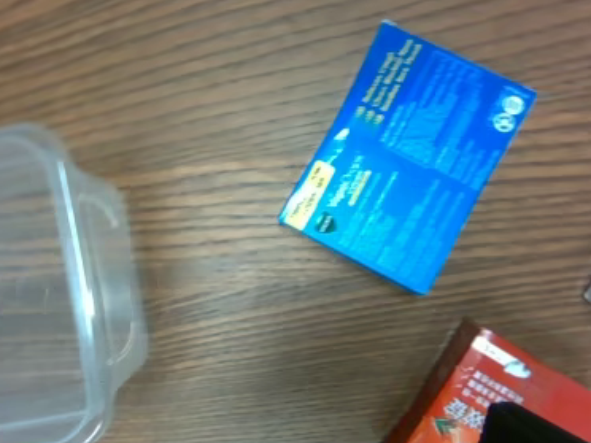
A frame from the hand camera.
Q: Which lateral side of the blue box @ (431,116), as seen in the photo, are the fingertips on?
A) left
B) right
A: A
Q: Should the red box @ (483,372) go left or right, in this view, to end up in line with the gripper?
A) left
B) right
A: A
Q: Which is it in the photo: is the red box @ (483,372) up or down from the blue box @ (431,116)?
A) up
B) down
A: B
